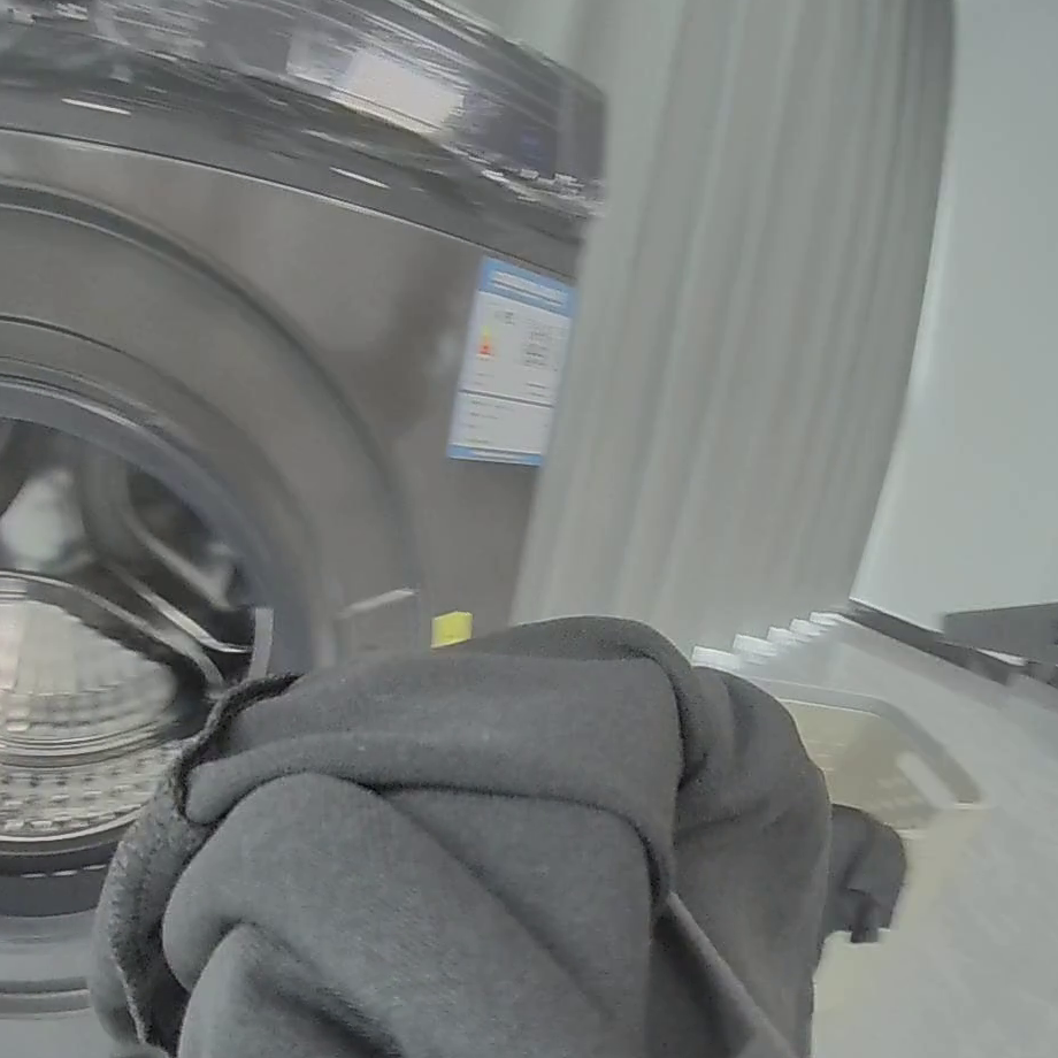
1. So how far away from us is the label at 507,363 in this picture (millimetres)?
Around 325 millimetres.
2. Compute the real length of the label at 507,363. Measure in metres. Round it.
It's 0.11 metres long.
